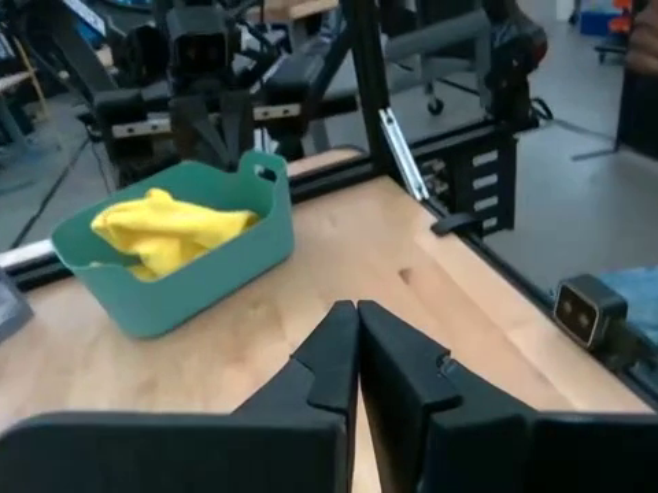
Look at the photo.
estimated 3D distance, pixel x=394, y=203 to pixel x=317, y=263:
17 cm
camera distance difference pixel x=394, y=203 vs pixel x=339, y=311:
58 cm
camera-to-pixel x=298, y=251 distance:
62 cm
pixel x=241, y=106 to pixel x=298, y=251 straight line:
26 cm
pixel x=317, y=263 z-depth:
58 cm
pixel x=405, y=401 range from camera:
7 cm
